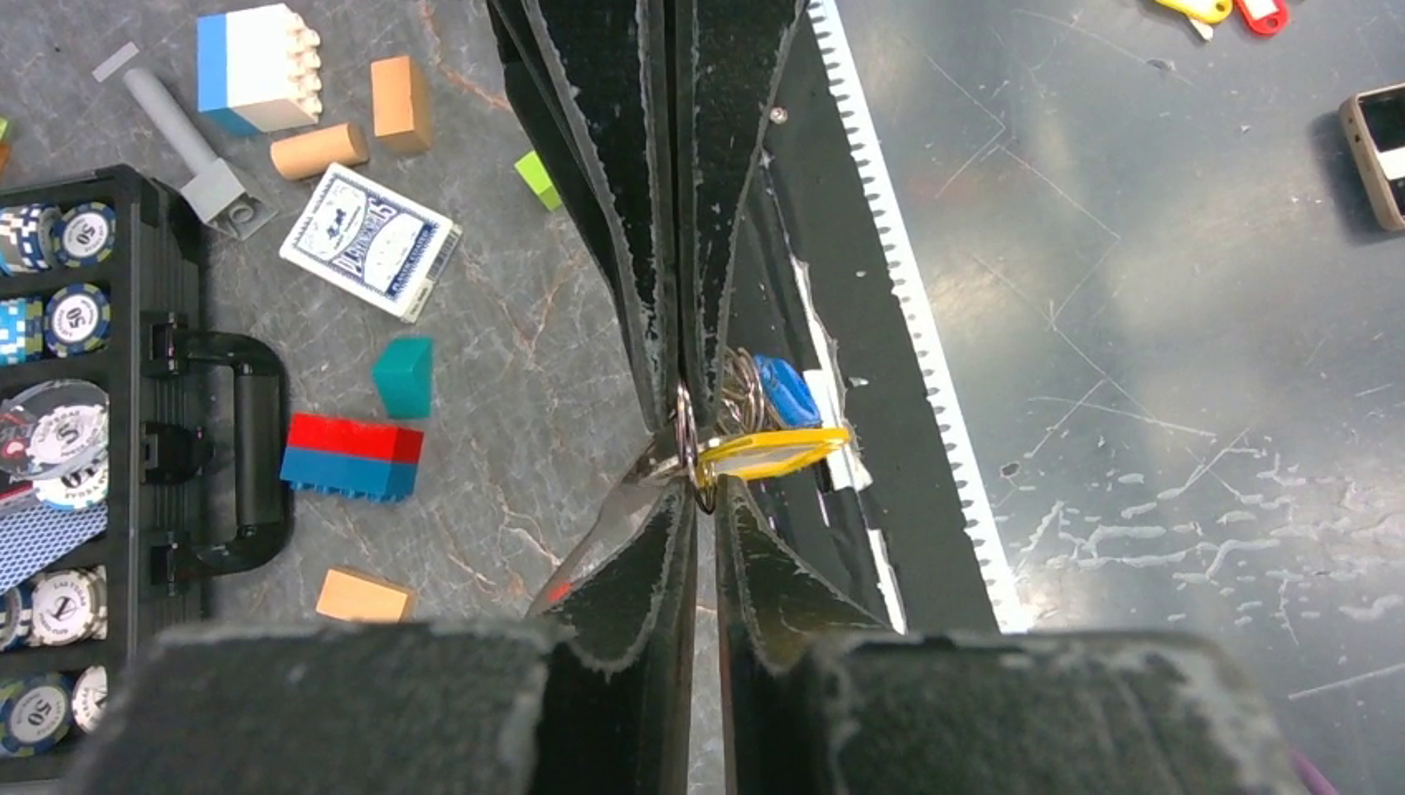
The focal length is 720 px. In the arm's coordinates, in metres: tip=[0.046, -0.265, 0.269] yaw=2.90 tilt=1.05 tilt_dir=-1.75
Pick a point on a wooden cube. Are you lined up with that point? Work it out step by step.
Wooden cube: at (396, 78)
Spot straight below the gripper: (765, 504)
Gap right in the picture ≈ -0.215 m
Gap up in the picture ≈ 0.258 m
Picture right, in the arm's axes = (cos(yaw), sin(yaw)) = (cos(2.90), sin(2.90)) = (-0.971, 0.239)
Picture up, in the arm's axes = (-sin(yaw), cos(yaw)) = (-0.239, -0.971)
Move = gap right * picture right + gap up * picture up = -0.215 * (-0.971, 0.239) + 0.258 * (-0.239, -0.971) = (0.147, -0.302) m
Target = tip + move = (0.046, -0.265) + (0.147, -0.302) = (0.193, -0.567) m
Distance to move = sqrt(0.147^2 + (-0.302)^2) = 0.336 m
Lined up (within 0.02 m)? 0.336 >= 0.02, so no
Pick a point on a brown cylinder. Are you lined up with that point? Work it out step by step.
Brown cylinder: at (333, 144)
Spot straight below the gripper: (765, 504)
Gap right in the picture ≈ -0.255 m
Gap up in the picture ≈ 0.219 m
Picture right, in the arm's axes = (cos(yaw), sin(yaw)) = (cos(2.90), sin(2.90)) = (-0.971, 0.239)
Picture up, in the arm's axes = (-sin(yaw), cos(yaw)) = (-0.239, -0.971)
Move = gap right * picture right + gap up * picture up = -0.255 * (-0.971, 0.239) + 0.219 * (-0.239, -0.971) = (0.195, -0.274) m
Target = tip + move = (0.046, -0.265) + (0.195, -0.274) = (0.241, -0.539) m
Distance to move = sqrt(0.195^2 + (-0.274)^2) = 0.336 m
Lined up (within 0.02 m)? 0.336 >= 0.02, so no
